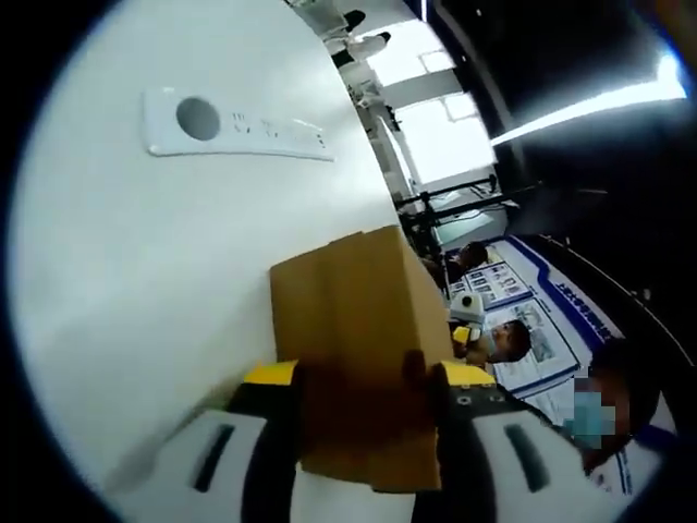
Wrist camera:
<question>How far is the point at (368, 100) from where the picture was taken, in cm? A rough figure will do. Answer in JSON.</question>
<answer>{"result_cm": 341}</answer>
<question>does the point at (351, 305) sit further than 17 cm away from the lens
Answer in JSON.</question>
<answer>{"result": false}</answer>
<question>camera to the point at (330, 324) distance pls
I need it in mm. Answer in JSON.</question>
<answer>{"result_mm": 111}</answer>
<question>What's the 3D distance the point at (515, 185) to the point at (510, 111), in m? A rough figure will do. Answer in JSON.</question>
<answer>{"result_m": 1.49}</answer>
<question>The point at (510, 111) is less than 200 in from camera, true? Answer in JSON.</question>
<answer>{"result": true}</answer>
